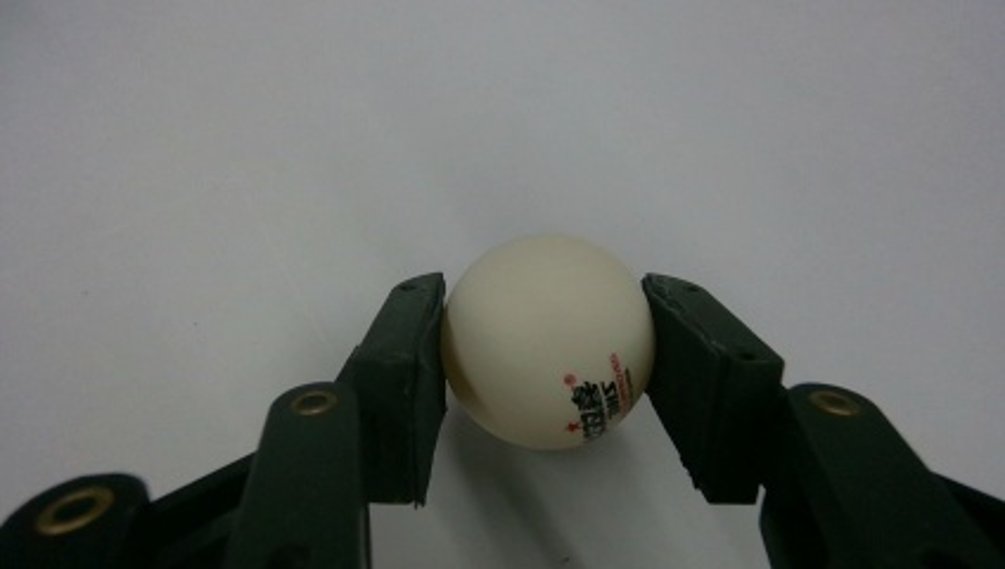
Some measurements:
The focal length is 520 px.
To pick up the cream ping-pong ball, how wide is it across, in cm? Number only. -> 3.2
